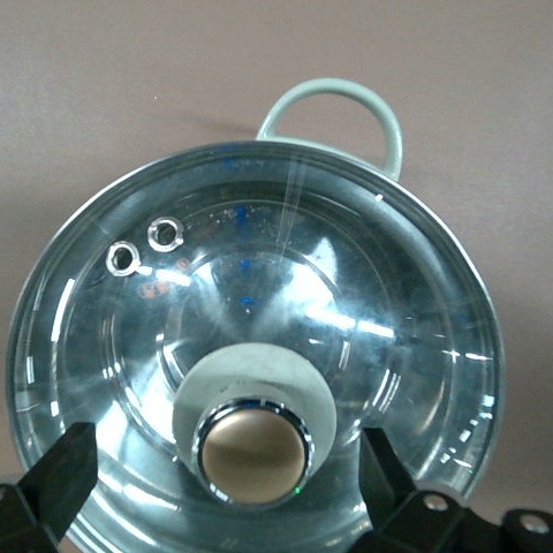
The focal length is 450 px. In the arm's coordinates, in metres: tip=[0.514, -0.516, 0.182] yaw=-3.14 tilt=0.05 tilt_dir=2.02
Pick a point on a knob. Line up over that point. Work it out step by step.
Knob: pixel (254, 454)
Where the gripper would land: (229, 450)
Offset right in the image ~ 0.009 m
Offset up in the image ~ -0.001 m
Image right, in the arm's axes = (cos(yaw), sin(yaw)) = (cos(-3.14), sin(-3.14)) = (-1.000, -0.002)
Image up, in the arm's axes = (-sin(yaw), cos(yaw)) = (0.002, -1.000)
Move = offset right * image right + offset up * image up = 0.009 * (-1.000, -0.002) + (-0.001) * (0.002, -1.000) = (-0.009, 0.001) m
New position = tip + move = (0.514, -0.516) + (-0.009, 0.001) = (0.505, -0.515) m
Length of the move = sqrt((-0.009)**2 + 0.001**2) = 0.009 m
Lined up before the move (within 0.02 m)? 0.009 < 0.02, so yes
